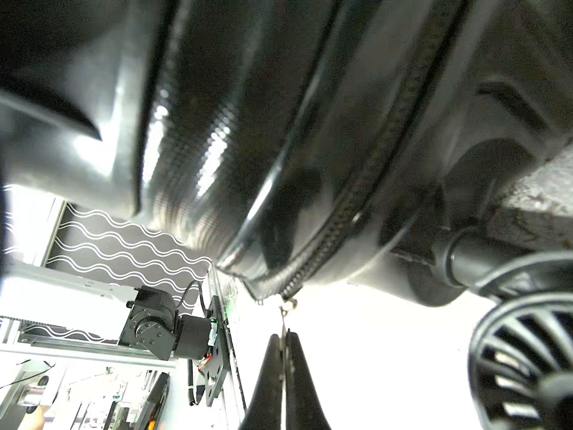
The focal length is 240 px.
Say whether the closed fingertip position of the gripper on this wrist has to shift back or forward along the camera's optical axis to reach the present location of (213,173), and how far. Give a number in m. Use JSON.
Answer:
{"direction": "back", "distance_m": 0.032}

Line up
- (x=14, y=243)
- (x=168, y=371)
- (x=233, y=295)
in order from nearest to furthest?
1. (x=233, y=295)
2. (x=14, y=243)
3. (x=168, y=371)

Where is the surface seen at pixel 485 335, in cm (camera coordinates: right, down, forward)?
(6.3, 3.6, 7.6)

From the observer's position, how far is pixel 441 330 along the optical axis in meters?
0.119

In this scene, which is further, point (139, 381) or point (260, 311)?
point (139, 381)

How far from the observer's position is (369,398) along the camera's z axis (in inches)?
5.66

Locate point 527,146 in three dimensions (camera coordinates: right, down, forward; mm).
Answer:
(93, -25, 91)

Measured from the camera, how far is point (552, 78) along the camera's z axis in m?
0.078

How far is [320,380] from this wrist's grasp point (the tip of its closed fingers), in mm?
115

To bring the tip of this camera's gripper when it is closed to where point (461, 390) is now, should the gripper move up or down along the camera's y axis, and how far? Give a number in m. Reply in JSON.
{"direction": "down", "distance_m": 0.022}

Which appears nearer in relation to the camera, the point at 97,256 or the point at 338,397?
the point at 338,397

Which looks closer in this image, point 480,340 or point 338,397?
point 480,340

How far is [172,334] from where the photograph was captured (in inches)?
14.78

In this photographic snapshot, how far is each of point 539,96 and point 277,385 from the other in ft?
0.394

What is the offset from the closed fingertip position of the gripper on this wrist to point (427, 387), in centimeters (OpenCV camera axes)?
(6.7, 2.9, 2.2)

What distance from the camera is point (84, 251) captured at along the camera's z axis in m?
0.597

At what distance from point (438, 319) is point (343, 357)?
0.075 meters

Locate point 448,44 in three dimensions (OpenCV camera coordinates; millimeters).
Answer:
(41, -40, 59)

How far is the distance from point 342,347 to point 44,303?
388 millimetres

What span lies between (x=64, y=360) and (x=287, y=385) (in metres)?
0.839

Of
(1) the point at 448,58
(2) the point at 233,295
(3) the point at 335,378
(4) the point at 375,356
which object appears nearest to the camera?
(1) the point at 448,58

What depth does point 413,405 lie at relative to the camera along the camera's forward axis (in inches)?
4.76

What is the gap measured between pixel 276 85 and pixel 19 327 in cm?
87.1

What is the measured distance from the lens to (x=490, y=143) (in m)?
0.084

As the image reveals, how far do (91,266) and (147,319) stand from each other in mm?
376

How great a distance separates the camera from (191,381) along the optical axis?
1.390 feet

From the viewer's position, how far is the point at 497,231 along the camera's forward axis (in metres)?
0.111
